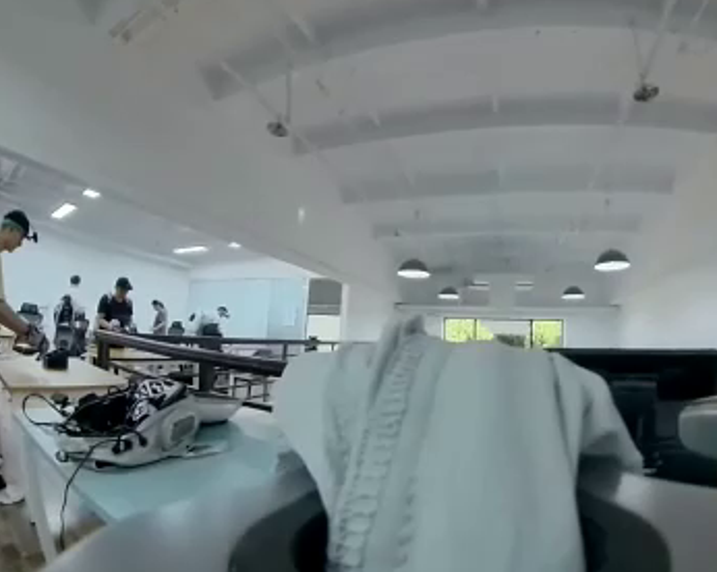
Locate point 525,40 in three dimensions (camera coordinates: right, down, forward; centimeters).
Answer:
(144.6, -240.0, 222.5)

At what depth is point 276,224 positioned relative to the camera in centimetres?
493.3

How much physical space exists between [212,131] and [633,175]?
6032 mm

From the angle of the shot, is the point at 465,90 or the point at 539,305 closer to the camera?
the point at 465,90

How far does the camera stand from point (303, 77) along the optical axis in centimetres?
335.0

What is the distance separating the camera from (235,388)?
15.951ft

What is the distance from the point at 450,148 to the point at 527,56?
1860 millimetres

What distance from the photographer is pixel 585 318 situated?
618.9 centimetres

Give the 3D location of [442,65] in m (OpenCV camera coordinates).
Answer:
(0.781, -2.393, 2.858)

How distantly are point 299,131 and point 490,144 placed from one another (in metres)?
2.783

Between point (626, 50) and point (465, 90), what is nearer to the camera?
point (626, 50)

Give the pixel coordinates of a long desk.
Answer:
(38, 372)

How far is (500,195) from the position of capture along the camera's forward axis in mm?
4839

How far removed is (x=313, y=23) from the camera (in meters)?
2.530

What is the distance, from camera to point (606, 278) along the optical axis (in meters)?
6.072

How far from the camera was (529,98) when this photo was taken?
2.969 meters

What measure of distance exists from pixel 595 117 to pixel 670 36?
55.61 inches

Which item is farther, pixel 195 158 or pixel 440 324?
pixel 440 324
